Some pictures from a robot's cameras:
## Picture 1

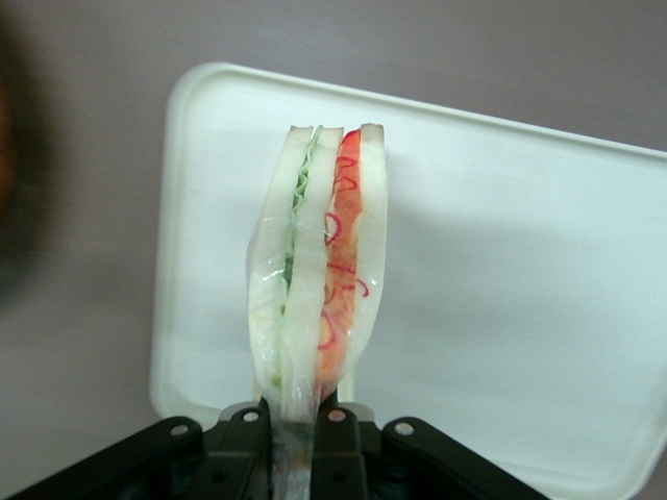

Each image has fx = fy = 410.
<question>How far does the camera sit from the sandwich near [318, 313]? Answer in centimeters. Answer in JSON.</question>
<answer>{"result_cm": 14.7}</answer>
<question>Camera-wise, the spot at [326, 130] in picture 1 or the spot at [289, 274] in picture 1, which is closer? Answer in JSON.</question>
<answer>{"result": "spot at [289, 274] in picture 1"}</answer>
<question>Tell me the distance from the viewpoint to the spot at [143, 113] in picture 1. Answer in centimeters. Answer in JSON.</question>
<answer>{"result_cm": 25.7}</answer>
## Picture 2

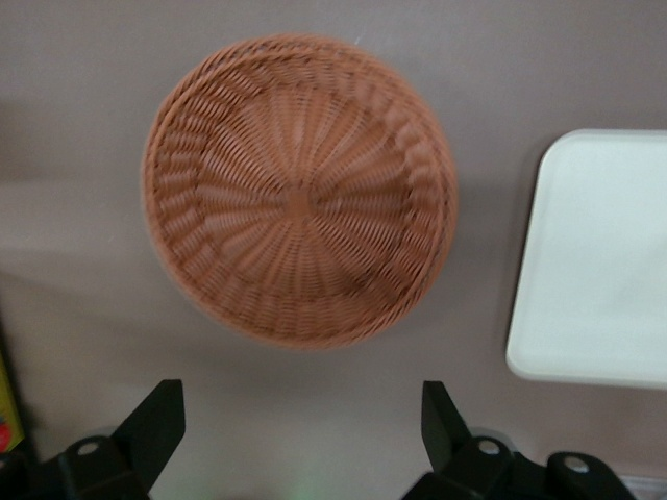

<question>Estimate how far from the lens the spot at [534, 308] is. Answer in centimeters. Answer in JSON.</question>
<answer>{"result_cm": 43.7}</answer>
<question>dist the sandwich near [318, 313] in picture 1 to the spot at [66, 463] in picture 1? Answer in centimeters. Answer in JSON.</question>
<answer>{"result_cm": 33.5}</answer>
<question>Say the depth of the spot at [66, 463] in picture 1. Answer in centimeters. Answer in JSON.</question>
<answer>{"result_cm": 34.3}</answer>
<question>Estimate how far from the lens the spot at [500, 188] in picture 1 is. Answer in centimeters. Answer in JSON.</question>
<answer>{"result_cm": 25.8}</answer>
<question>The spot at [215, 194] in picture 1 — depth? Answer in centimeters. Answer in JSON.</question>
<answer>{"result_cm": 26.8}</answer>
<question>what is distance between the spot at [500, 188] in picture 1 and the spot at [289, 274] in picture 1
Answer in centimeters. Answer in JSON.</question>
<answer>{"result_cm": 16.9}</answer>
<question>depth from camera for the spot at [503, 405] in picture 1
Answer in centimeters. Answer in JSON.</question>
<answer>{"result_cm": 30.4}</answer>
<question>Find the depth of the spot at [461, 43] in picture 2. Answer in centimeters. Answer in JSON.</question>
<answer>{"result_cm": 36.0}</answer>
